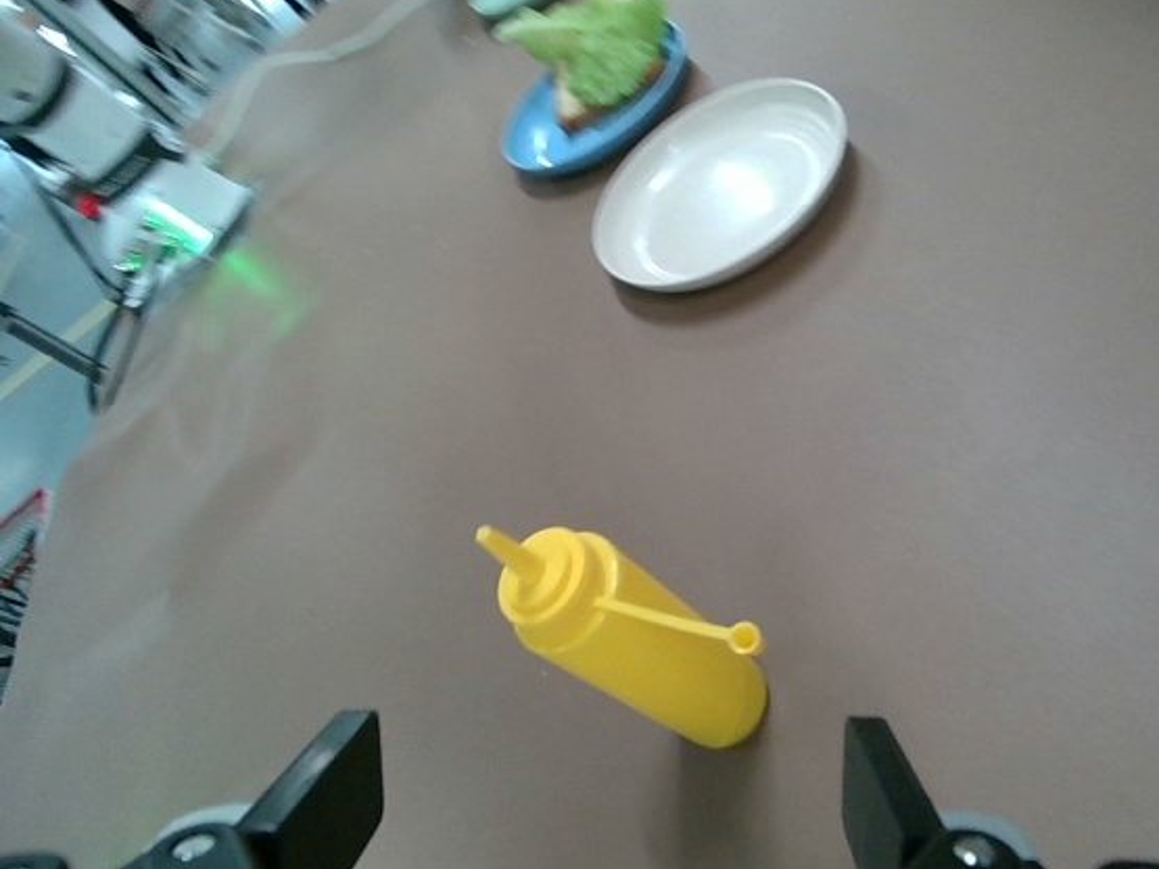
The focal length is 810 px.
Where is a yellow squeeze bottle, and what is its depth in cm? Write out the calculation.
Position in the image: (581, 604)
Opposite edges: (587, 682), (648, 575)
Apparent size = √((648 - 587)² + (682 - 575)²) = 123 px
True size ≈ 4.6 cm
Distance = focal length · true size / apparent size = 810 · 4.6 / 123 = 30.3 cm
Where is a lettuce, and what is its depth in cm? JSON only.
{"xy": [600, 40], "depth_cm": 72.7}
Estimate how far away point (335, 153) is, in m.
1.086
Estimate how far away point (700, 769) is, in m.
0.378
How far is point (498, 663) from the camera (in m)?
0.474
